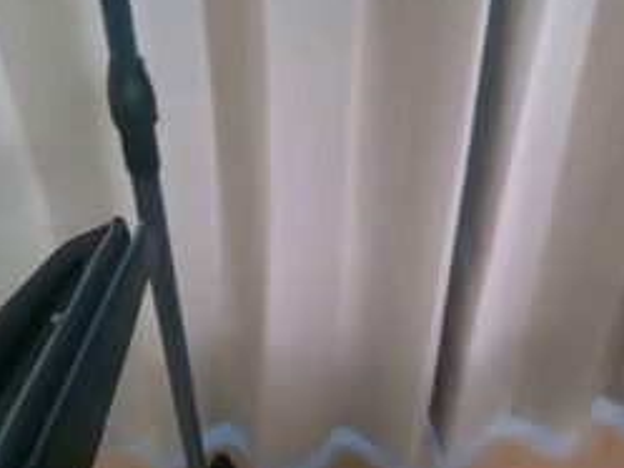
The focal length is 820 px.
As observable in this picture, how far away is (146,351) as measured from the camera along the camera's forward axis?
1.174m

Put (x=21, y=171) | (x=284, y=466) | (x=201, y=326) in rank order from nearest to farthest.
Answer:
(x=21, y=171)
(x=201, y=326)
(x=284, y=466)

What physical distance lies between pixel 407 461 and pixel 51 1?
2.830 feet

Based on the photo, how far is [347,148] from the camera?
0.963 m

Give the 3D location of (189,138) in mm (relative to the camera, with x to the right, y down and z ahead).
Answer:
(-132, -103, 922)

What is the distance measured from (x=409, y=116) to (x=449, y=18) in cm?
13.2

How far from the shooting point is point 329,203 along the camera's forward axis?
1.004 metres

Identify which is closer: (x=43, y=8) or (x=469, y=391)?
(x=43, y=8)

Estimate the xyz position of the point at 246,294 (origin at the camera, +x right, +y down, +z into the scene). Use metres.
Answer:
(-0.081, 0.078, 1.059)

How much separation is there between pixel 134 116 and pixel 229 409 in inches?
29.20

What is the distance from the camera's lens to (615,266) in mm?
1039

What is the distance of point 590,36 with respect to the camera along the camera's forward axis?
2.845 ft

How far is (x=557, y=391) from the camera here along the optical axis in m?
1.248

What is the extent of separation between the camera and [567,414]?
1.272m

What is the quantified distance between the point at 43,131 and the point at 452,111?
0.434 metres

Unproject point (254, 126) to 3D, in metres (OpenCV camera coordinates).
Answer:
(-0.058, -0.111, 0.867)

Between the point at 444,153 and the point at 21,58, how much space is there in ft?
1.444

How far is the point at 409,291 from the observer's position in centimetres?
105.6

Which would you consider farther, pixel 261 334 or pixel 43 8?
pixel 261 334

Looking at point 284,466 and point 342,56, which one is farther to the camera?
point 284,466

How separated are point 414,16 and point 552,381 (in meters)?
0.675

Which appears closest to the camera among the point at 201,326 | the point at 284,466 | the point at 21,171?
the point at 21,171

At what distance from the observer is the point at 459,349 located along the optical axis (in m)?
1.115
